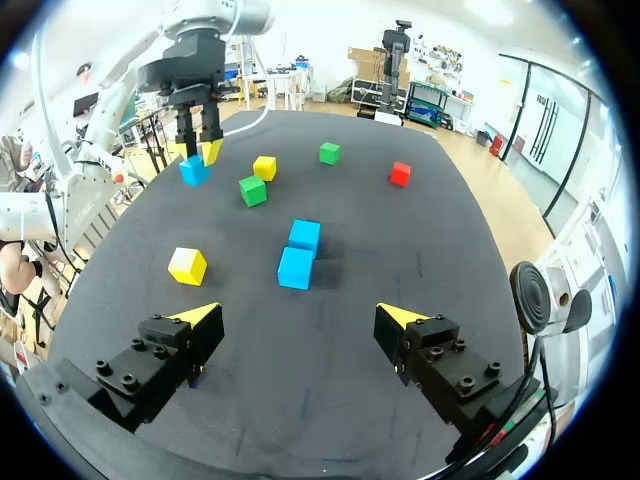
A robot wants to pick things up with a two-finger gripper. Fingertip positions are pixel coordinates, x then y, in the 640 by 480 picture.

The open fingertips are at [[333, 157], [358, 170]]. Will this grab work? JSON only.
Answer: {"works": false, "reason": "finger_hits_object"}

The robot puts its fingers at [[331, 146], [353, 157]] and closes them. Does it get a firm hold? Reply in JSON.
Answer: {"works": false, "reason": "misses"}

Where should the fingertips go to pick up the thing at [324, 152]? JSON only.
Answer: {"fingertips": [[317, 153], [342, 161]]}

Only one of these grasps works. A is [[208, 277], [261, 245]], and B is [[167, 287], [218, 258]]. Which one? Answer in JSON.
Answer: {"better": "B", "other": "finger_hits_object"}

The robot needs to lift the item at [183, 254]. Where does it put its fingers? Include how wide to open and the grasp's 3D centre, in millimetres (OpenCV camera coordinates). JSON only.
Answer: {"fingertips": [[189, 247], [195, 298]], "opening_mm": 73, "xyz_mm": [-130, 44, 213]}

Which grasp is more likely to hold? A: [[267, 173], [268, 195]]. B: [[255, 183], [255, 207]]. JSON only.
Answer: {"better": "B", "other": "finger_hits_object"}

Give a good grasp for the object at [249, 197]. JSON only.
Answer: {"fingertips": [[237, 201], [269, 188]]}

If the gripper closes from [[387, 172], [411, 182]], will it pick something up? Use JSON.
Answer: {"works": true}

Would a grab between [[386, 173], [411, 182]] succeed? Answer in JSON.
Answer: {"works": true}

